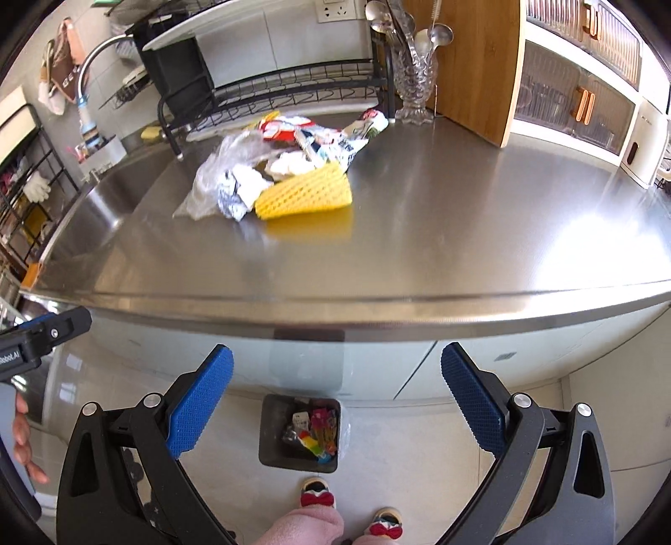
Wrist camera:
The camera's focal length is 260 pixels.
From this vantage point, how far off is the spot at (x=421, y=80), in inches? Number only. 11.0
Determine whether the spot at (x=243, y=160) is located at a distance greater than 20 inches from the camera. No
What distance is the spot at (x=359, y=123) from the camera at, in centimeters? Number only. 27.4
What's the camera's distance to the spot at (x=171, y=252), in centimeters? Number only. 24.5
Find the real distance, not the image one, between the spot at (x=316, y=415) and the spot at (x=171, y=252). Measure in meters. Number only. 0.613
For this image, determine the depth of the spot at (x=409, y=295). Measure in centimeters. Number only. 18.3
